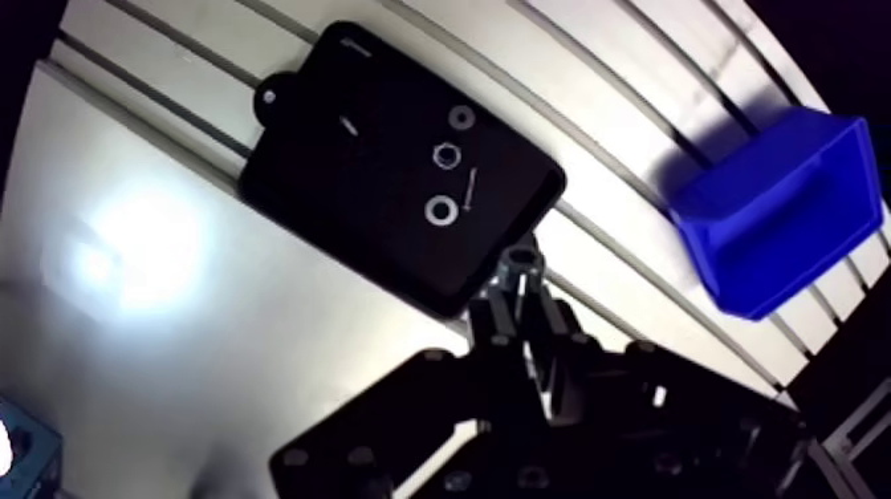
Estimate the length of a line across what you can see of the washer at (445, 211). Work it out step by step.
Physical size ~ 2.5 cm
Opposite edges: (424, 211), (459, 211)
Size in pixels = 459 - 424 = 35 px
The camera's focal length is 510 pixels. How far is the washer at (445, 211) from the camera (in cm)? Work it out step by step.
Distance from the camera = focal length * physical size / size in pixels = 510 * 2.5 / 35 = 36.4 cm
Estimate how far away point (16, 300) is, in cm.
41.2
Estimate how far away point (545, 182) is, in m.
0.362
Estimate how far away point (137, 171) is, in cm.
35.5
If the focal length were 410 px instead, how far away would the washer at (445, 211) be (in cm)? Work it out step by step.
Distance from the camera = focal length * physical size / size in pixels = 410 * 2.5 / 35 = 29.3 cm
